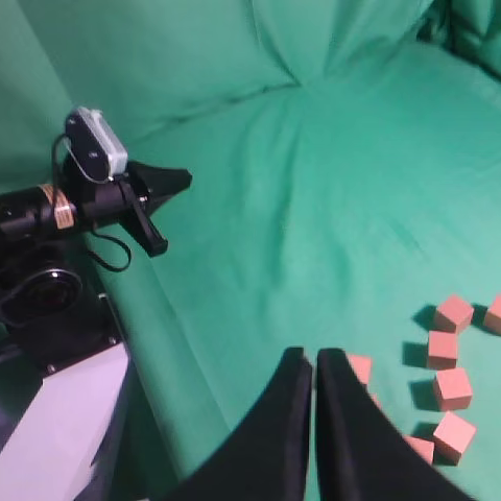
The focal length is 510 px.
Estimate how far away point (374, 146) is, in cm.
83.8
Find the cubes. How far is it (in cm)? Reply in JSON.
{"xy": [453, 389], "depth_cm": 50.5}
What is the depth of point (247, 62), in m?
0.889
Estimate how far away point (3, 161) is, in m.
0.775
